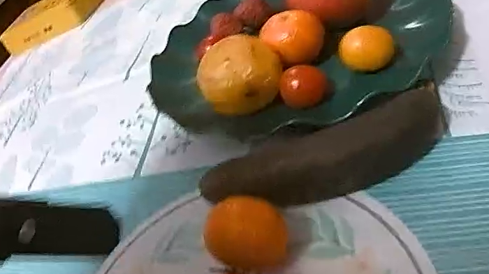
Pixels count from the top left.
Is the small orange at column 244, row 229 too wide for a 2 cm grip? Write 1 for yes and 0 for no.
1

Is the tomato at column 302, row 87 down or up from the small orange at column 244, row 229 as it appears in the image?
Up.

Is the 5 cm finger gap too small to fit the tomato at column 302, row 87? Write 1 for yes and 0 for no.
0

